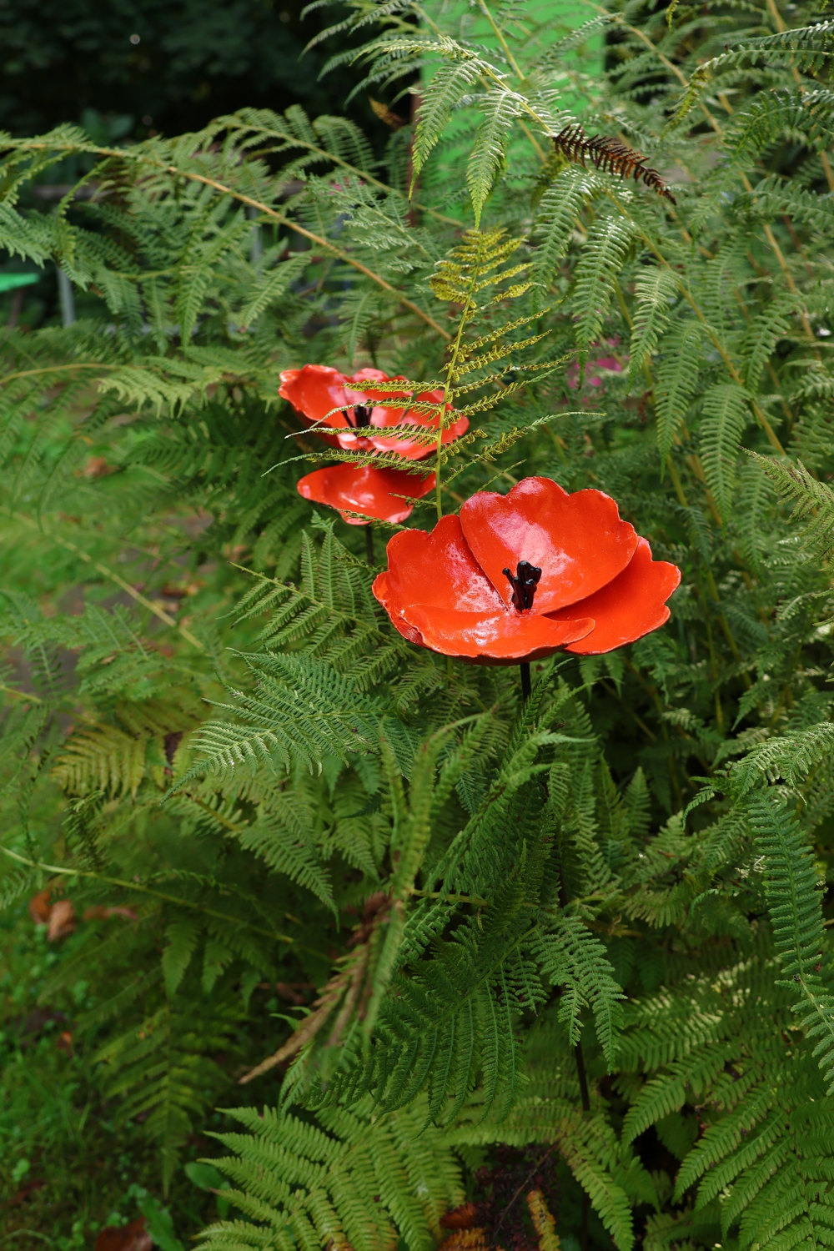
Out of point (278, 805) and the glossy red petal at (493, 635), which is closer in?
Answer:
the glossy red petal at (493, 635)
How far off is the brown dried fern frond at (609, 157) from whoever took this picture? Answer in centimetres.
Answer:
93.4 centimetres
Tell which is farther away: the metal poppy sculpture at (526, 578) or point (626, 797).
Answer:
point (626, 797)
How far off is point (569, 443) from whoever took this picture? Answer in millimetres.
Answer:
1190 millimetres
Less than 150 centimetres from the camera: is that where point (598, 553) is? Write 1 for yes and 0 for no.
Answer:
1
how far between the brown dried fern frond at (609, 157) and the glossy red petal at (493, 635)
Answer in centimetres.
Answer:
34.9 centimetres
